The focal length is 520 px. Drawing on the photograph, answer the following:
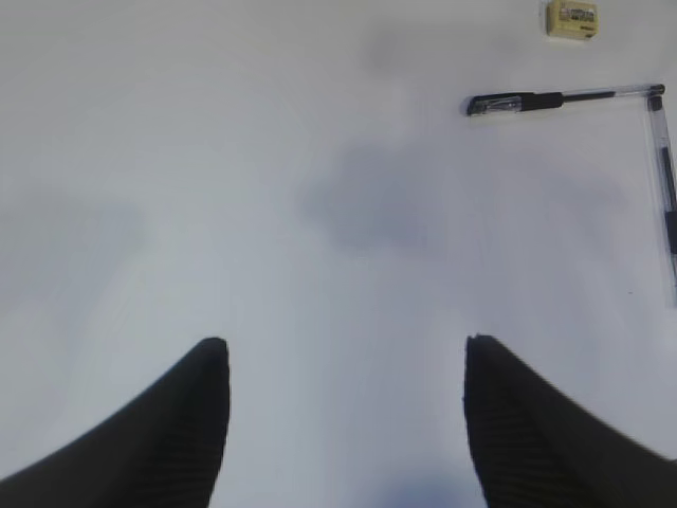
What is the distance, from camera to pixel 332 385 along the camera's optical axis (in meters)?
0.311

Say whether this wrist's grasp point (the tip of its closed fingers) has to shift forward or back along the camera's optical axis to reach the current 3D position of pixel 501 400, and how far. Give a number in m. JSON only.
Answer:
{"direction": "back", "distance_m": 0.025}

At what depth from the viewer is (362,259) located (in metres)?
0.324

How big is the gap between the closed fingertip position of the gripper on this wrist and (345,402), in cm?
20.2

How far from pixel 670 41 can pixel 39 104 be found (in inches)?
16.95

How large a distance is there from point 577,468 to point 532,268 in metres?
0.291

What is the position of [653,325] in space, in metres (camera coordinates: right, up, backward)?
(0.212, -0.060, -0.354)

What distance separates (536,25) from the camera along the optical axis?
36.8 centimetres

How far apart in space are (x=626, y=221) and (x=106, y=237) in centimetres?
33.7

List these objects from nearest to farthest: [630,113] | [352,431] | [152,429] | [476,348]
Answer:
[152,429]
[476,348]
[352,431]
[630,113]

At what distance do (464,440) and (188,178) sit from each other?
0.759 ft

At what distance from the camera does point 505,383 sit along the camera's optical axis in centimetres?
9.4

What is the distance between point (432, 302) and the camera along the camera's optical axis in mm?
329

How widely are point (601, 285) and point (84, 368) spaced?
0.325 meters

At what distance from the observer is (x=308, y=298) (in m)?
0.315

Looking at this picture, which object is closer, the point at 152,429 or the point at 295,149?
the point at 152,429

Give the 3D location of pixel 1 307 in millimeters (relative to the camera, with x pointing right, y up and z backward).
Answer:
(-183, -39, -286)

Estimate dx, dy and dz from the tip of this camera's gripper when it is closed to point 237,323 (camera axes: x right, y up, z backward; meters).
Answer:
(-0.062, -0.019, -0.186)

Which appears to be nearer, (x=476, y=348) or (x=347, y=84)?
(x=476, y=348)

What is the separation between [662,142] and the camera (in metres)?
0.374

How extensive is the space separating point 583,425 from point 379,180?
0.856 feet

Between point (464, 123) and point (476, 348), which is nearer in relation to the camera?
point (476, 348)

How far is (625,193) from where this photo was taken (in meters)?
0.363

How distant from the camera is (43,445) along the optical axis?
28.1cm

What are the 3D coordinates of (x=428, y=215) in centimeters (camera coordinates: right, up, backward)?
(5.8, 1.4, -33.6)

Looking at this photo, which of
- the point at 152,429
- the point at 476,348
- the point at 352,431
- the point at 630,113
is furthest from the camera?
the point at 630,113

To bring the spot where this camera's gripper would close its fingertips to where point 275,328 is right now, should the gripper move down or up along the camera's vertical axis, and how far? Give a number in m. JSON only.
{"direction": "down", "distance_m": 0.023}
